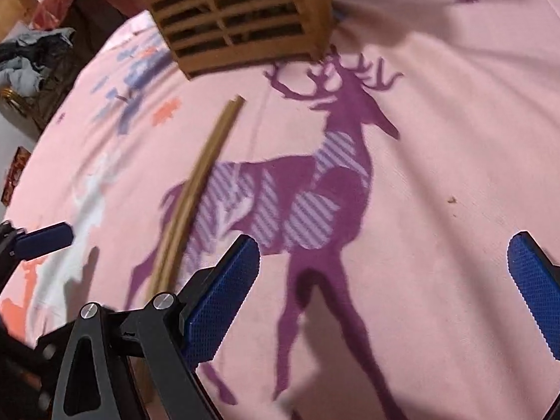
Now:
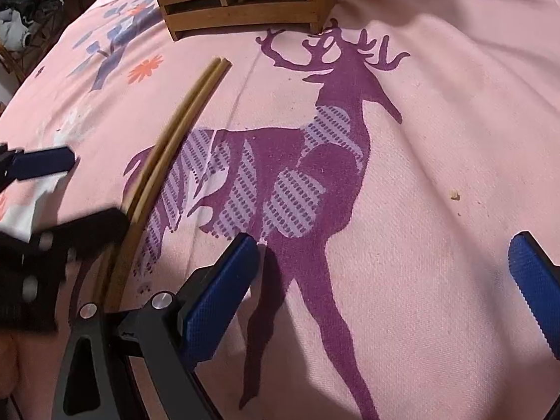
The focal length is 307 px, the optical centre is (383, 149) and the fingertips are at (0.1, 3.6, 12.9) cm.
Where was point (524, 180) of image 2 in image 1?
[516, 180]
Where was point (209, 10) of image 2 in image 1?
[217, 51]
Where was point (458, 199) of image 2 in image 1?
[455, 203]
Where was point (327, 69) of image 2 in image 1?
[331, 97]
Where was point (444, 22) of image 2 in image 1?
[433, 37]
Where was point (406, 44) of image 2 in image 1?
[399, 63]
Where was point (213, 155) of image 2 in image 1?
[238, 185]
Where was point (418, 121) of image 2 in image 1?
[415, 136]
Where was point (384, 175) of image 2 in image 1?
[386, 190]
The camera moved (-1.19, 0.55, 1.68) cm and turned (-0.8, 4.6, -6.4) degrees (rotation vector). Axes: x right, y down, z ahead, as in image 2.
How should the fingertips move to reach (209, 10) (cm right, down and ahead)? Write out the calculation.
Match in image 1: (217, 51)
Lens distortion: too large to triangulate
Depth ≈ 18.5 cm
Right of the camera ≈ -13.0 cm
Down from the camera ≈ -10.4 cm
From the fingertips = (right, down, depth) − fingertips = (-13.0, -10.4, 18.5) − (0.1, 3.6, 12.9) = (-13.1, -14.0, 5.6) cm
Between the fingers? no
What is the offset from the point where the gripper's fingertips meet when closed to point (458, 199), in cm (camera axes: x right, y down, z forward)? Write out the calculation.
Match in image 1: (455, 203)
Lens distortion: small
With the camera's turn undone = (455, 203) rotated by (0.8, -4.6, 6.4) degrees = (423, 204)
Disparity in x = 423 − 458 = -35 px
Pixels from centre = 423 − 383 = 40 px
Depth = (focal length × move right − pixels from centre × move ahead) / disparity = (307 × (-1.19) − 40 × 1.68) / (-35) = (-365.33 − 67.2) / (-35) = -432.53 / (-35) = 12.4 cm
Right of the camera = (x − centre x) × depth / focal length = (458 − 383) × 12.4 / 307 = 3.0 cm
Down from the camera = (y − centre y) × depth / focal length = (199 − 149) × 12.4 / 307 = 2.0 cm
From the fingertips = (right, down, depth) − fingertips = (3.0, 2.0, 12.4) − (0.1, 3.6, 12.9) = (2.9, -1.6, -0.5) cm
Between the fingers? maybe
